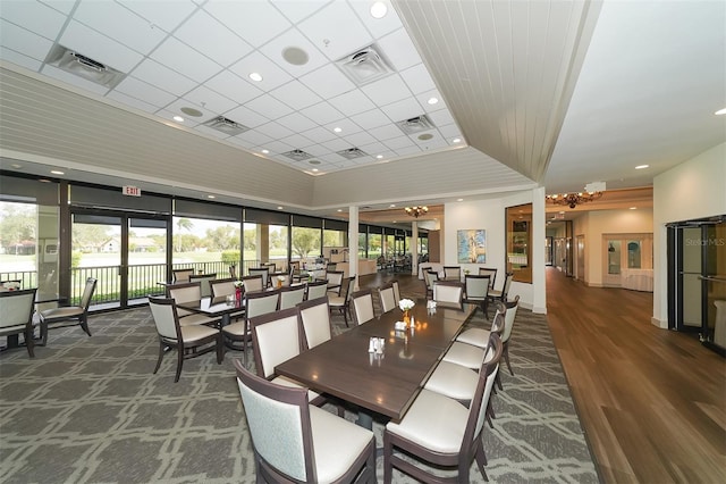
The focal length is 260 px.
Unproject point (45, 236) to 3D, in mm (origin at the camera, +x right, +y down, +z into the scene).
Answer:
(-6476, -104, 5219)

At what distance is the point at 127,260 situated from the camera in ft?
20.6

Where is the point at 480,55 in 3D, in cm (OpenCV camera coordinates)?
(103, -164, 224)

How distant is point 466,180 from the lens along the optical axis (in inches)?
242

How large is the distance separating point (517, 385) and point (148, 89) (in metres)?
5.93

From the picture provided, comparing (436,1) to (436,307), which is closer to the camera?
(436,1)

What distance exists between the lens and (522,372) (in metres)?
3.20

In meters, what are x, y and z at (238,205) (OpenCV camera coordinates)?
(-4.19, -1.24, 8.62)

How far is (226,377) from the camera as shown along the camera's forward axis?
9.91 ft

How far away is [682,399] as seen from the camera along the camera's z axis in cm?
264

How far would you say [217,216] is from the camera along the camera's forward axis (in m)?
8.09

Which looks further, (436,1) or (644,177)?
(644,177)

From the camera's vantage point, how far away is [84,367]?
326 centimetres

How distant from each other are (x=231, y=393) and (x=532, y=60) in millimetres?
4202

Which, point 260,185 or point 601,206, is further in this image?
point 601,206

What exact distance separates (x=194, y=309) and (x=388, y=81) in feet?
12.7

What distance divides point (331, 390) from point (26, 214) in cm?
753

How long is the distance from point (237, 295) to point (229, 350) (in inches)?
33.1

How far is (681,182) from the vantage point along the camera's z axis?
4230 millimetres

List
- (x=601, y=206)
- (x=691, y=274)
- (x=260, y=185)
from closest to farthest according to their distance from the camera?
(x=691, y=274), (x=260, y=185), (x=601, y=206)

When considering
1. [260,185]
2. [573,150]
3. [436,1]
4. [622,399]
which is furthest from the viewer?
[260,185]

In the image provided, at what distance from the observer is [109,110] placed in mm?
3818

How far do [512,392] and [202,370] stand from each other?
3637 mm
